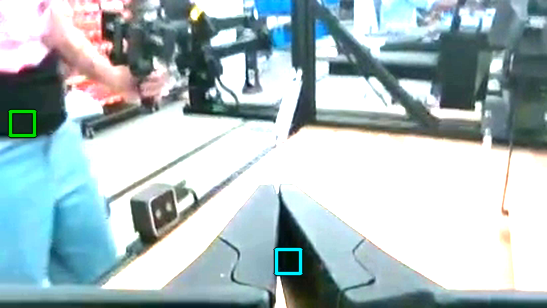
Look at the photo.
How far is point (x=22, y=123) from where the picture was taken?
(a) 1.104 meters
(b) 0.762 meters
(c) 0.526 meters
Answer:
b
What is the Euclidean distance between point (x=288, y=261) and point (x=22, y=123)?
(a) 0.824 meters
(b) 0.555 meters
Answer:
a
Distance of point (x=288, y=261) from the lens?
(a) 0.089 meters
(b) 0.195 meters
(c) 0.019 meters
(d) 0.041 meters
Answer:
a
